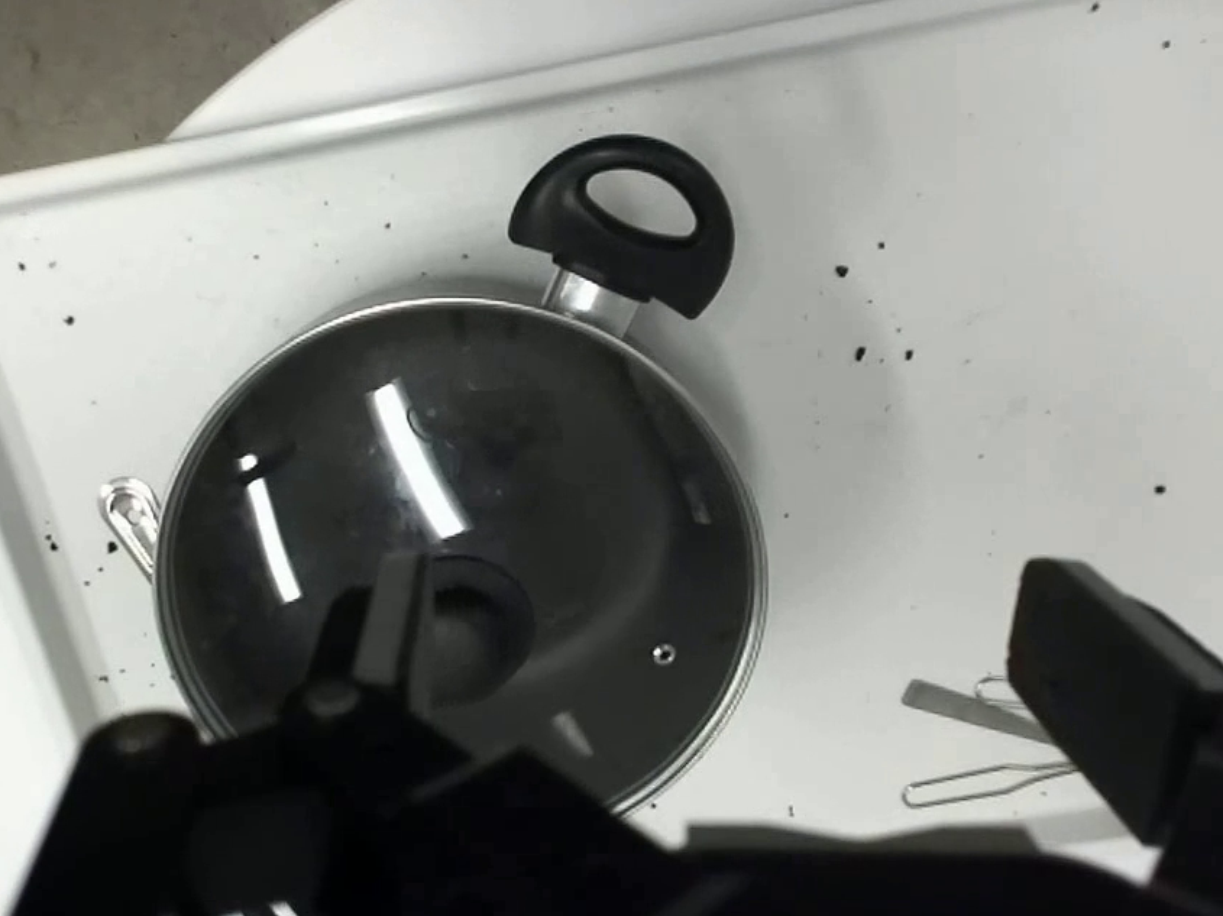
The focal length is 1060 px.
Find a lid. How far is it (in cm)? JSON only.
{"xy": [455, 430], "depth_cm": 51.3}
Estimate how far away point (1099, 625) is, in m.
0.139
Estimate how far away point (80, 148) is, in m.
1.191
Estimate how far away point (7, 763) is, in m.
0.601
